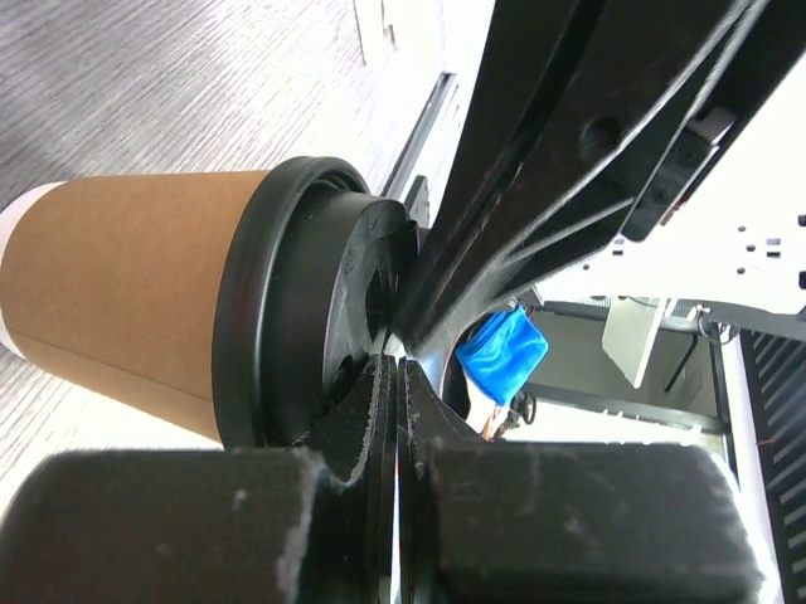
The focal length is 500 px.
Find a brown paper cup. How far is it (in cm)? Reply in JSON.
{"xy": [113, 261], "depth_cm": 11.2}
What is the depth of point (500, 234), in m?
0.128
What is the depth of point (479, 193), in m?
0.129
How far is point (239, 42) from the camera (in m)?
0.227
